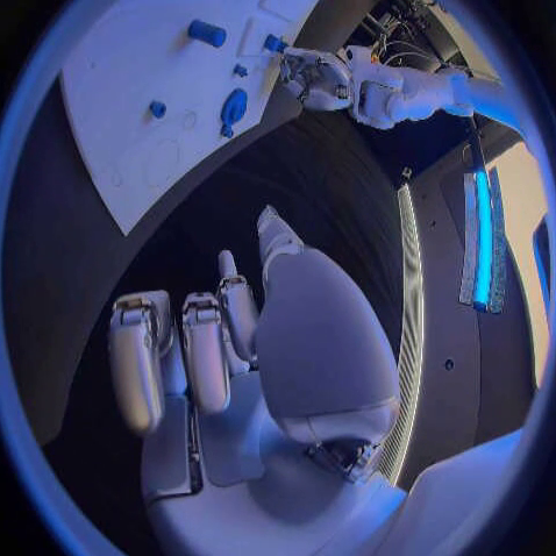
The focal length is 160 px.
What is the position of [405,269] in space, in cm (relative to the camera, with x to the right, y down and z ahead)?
(140.8, -7.7, 140.4)

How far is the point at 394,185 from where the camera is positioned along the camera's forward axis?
2136mm

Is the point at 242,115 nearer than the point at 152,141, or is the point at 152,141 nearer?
the point at 152,141

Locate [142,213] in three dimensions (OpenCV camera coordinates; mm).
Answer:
(-211, -81, 181)

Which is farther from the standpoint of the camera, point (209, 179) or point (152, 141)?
point (209, 179)

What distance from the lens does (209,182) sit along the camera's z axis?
0.35 meters

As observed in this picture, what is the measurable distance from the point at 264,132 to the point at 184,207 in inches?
14.13

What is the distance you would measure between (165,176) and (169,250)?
0.14 metres

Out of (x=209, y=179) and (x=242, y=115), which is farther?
(x=209, y=179)

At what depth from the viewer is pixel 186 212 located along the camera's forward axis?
30.6 cm

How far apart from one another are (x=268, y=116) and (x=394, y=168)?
2.87 metres

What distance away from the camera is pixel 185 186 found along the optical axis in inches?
11.00

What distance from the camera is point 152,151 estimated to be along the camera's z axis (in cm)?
13.5

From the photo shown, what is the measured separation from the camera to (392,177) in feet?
6.88

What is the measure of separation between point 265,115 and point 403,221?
2.30 meters

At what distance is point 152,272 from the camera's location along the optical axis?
10.10 inches

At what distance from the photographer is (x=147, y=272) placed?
9.74 inches

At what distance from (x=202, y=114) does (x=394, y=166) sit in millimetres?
3134

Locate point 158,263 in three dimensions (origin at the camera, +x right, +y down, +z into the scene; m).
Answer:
(-0.244, -0.024, 0.266)

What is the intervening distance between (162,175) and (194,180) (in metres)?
0.13

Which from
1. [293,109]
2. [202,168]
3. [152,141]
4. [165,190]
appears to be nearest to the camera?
[152,141]

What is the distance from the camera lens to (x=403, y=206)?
73.76 inches

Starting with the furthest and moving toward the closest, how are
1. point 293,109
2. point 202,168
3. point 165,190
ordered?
point 293,109, point 202,168, point 165,190
